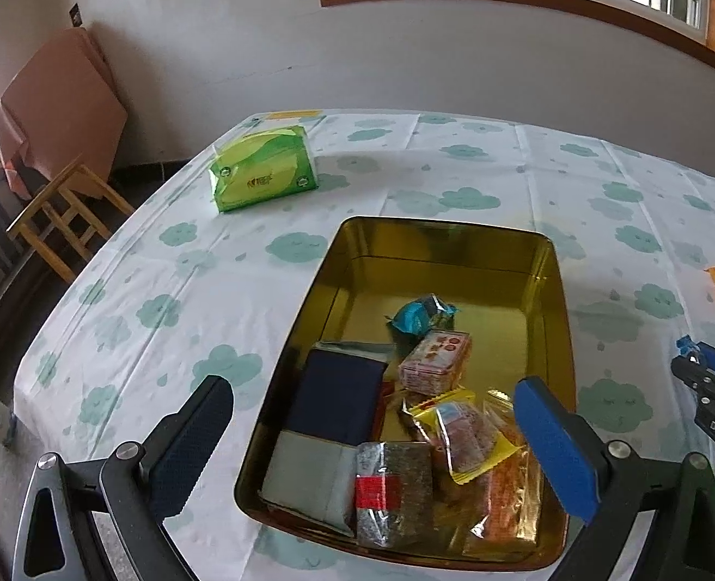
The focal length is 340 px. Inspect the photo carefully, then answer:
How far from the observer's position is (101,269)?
38.5 cm

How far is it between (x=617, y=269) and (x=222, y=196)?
1.508 feet

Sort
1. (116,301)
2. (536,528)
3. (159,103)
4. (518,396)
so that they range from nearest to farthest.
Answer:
(518,396), (536,528), (116,301), (159,103)

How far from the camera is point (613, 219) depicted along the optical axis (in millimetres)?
308

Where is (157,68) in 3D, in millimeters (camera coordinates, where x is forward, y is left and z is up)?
(1301, 1126, 1205)

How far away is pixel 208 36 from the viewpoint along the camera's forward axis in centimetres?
110.7

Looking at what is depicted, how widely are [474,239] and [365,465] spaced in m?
0.191

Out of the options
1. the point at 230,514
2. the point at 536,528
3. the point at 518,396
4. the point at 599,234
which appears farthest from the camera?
the point at 599,234

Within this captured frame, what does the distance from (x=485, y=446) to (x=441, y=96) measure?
1214 millimetres

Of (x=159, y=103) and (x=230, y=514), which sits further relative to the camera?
(x=159, y=103)

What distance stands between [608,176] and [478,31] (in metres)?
0.835

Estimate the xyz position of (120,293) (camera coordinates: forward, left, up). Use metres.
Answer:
(0.342, 0.295, -0.006)

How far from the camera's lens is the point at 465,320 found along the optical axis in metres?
0.259

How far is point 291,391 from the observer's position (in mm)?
206

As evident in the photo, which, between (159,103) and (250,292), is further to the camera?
(159,103)

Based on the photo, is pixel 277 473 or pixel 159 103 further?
pixel 159 103

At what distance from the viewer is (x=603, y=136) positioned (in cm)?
88.4

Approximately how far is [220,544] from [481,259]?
1.000 ft

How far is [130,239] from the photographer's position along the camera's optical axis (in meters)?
0.413

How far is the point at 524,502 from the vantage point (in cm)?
14.1

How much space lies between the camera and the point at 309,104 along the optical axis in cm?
125.6

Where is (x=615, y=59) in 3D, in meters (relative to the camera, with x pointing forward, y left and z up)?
(0.662, -0.851, 0.772)

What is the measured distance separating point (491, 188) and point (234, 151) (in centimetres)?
32.5
